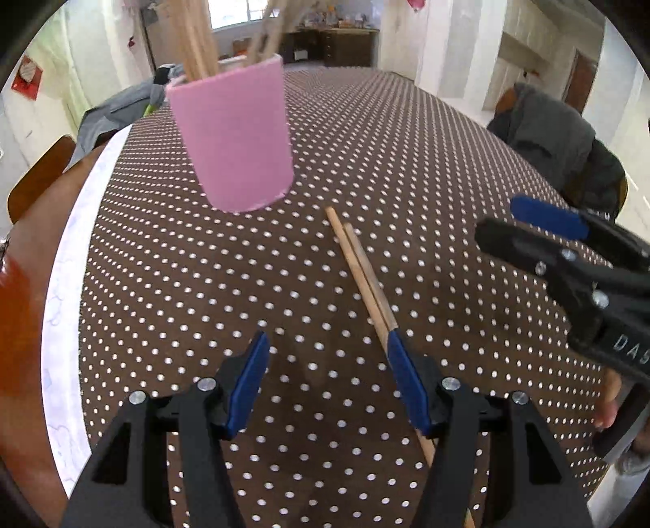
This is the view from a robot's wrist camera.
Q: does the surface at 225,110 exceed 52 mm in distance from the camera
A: Yes.
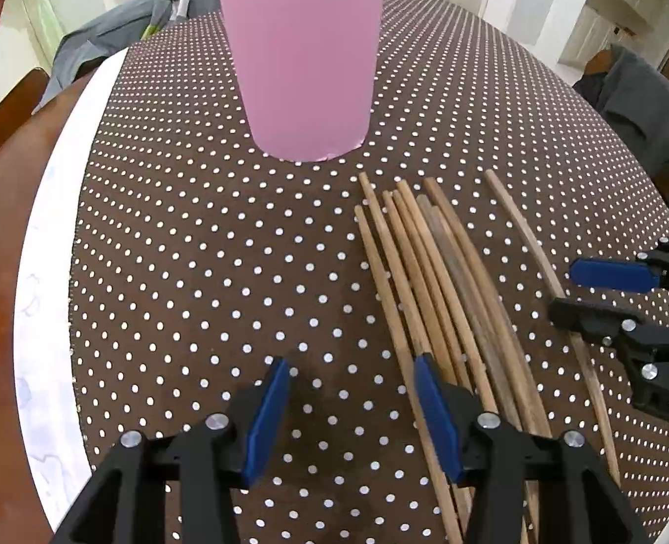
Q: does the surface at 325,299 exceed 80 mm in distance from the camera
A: Yes.
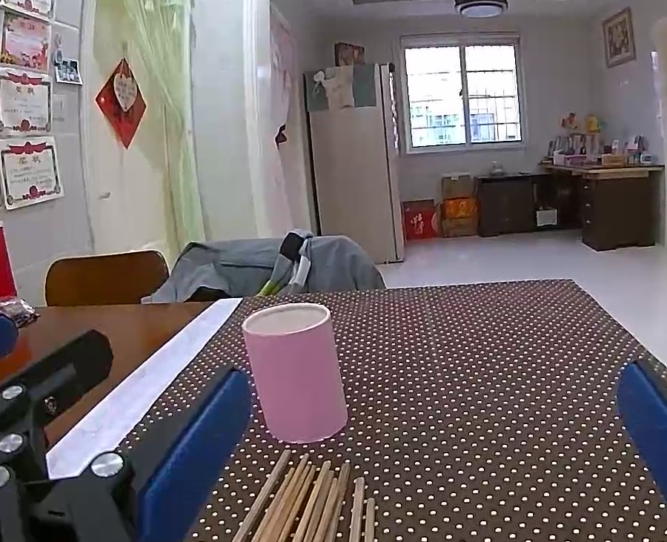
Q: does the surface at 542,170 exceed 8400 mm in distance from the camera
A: No.
